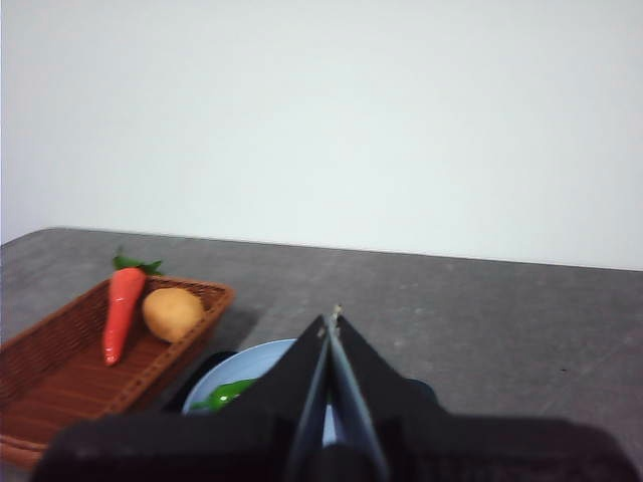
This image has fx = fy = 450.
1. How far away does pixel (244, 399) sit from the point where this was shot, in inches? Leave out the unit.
3.3
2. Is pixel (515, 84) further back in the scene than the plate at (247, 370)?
yes
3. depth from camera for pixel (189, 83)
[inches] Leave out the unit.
31.0
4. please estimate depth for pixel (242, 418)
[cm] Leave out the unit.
5.8
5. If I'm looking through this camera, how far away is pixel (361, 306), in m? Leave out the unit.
0.648
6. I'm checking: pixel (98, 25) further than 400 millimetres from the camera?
yes
